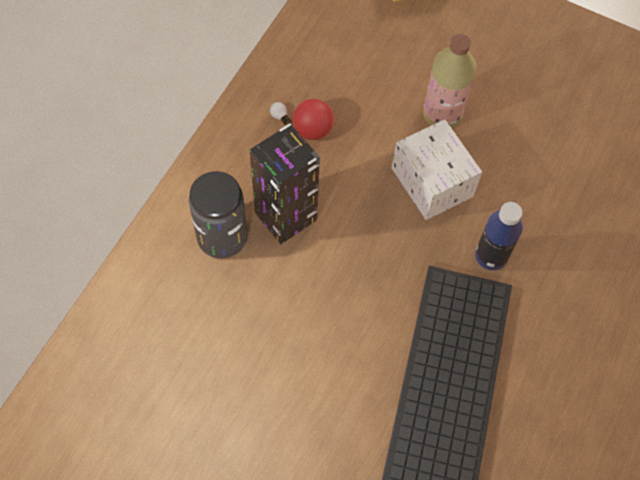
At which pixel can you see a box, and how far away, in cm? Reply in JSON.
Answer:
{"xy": [435, 169], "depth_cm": 143.4}

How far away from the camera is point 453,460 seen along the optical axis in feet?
4.299

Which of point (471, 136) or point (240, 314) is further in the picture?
point (471, 136)

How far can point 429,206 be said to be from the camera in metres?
1.446

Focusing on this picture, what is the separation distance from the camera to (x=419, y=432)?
1326 millimetres

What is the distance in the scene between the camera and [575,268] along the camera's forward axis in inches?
57.43

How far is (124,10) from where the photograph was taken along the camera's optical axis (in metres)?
2.410

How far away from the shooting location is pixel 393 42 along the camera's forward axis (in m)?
1.635

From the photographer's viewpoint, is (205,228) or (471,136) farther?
(471,136)

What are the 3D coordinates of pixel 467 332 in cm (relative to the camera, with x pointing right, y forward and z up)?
(21.8, 139.2, -13.7)

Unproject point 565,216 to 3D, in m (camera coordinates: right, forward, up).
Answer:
(0.391, 1.497, 0.037)

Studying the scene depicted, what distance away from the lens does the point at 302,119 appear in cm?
149.6

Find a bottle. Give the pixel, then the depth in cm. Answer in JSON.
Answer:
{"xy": [499, 237], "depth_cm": 135.7}

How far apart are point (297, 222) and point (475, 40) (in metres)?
0.488

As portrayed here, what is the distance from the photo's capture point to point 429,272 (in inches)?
56.49

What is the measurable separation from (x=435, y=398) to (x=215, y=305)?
0.355 metres

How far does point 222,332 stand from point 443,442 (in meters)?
0.360

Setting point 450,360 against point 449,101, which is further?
point 449,101

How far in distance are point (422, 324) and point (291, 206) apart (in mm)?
262
